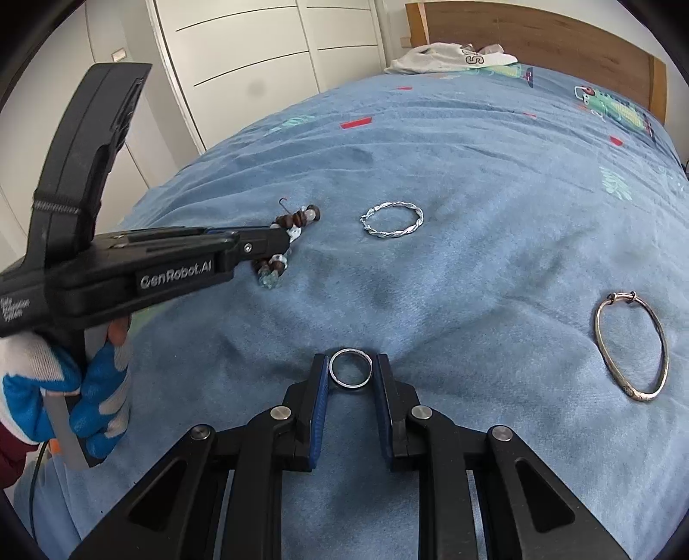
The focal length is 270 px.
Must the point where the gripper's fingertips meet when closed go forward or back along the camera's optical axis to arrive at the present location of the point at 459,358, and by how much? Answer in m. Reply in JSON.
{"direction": "back", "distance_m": 0.026}

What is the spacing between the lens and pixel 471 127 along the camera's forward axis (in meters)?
0.265

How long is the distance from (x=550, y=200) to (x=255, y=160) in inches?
12.91

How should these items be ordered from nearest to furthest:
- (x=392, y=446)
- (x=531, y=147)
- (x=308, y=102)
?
(x=392, y=446)
(x=531, y=147)
(x=308, y=102)

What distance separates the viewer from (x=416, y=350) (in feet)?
0.365

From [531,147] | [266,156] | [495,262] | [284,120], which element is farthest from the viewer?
[284,120]

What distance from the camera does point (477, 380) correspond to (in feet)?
0.313

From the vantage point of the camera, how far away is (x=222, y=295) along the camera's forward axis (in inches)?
6.23

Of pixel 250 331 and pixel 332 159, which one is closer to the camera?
pixel 250 331

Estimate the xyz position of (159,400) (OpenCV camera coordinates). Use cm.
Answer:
(-11.8, 6.6, 12.3)

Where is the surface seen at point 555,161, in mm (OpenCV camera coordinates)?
(221, -143, 195)

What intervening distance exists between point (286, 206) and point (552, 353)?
204 mm

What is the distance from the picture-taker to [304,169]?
0.792 ft

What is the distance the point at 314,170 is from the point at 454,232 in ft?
0.505

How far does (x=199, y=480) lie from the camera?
45 mm

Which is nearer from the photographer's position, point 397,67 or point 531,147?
point 531,147

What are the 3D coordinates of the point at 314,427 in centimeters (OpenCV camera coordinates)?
(-1.1, 4.2, 7.5)

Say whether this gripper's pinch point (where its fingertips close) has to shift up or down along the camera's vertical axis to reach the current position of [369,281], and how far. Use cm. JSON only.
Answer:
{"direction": "up", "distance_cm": 4.3}

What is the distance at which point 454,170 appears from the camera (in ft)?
0.633

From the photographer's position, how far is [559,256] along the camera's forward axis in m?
0.122

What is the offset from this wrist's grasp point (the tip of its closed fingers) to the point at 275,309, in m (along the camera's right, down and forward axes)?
(-0.042, -0.028, 0.012)

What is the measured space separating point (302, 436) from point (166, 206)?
0.390 metres

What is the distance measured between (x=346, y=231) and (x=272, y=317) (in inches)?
2.85

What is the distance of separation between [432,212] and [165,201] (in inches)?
16.39

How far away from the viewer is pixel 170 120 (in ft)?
2.614

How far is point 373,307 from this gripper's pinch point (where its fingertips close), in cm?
3.2

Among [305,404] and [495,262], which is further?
[495,262]
